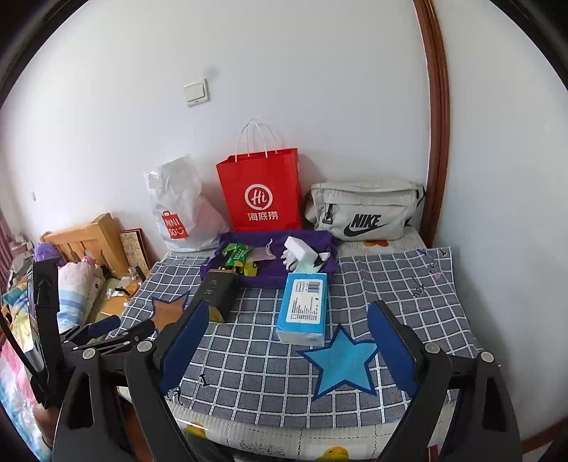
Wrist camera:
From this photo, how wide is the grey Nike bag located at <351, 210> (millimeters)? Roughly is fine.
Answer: 174 millimeters
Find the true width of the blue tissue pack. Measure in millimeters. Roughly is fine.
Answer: 91 millimeters
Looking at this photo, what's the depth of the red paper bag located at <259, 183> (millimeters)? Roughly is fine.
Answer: 618 millimeters
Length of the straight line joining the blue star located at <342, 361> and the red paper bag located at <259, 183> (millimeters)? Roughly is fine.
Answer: 507 millimeters
